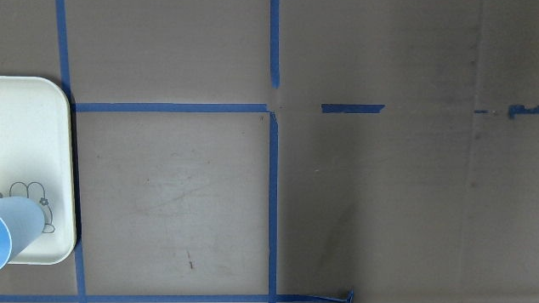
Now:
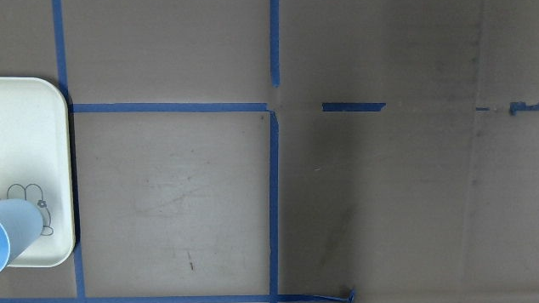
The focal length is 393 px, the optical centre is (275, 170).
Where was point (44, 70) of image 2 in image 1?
[47, 69]
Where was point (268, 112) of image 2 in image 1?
[268, 113]
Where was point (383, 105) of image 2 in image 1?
[383, 106]
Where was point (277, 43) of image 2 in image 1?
[278, 45]
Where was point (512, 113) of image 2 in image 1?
[510, 116]
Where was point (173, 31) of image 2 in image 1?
[174, 32]
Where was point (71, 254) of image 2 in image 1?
[72, 251]
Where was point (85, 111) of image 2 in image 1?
[87, 111]
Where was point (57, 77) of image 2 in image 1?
[60, 77]
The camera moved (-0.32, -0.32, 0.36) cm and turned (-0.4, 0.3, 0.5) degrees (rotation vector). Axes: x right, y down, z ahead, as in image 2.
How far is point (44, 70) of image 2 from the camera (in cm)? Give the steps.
In image 1: (47, 69)
Lens distortion: small
Corrected for the turn = (47, 69) rotated by (0.4, -0.3, -0.5) degrees = (43, 68)
Shift in y = 68 - 70 = -2 px, too small to triangulate
Depth: about 44.3 cm
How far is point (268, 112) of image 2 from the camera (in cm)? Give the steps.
In image 1: (268, 113)
Lens distortion: small
Corrected for the turn = (268, 113) rotated by (0.4, -0.3, -0.5) degrees = (265, 110)
Shift in x = 265 - 268 = -3 px, too small to triangulate
Depth: about 45.9 cm
